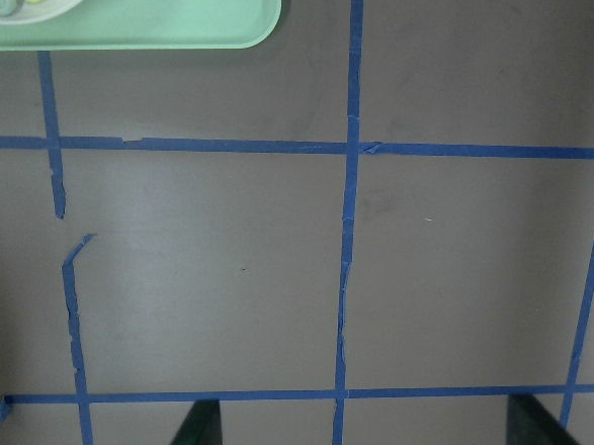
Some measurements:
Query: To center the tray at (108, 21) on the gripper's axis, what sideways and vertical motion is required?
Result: left by 17.9 cm, then up by 20.1 cm
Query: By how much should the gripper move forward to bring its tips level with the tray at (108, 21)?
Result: approximately 21.7 cm
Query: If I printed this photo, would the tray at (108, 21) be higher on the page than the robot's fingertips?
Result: yes
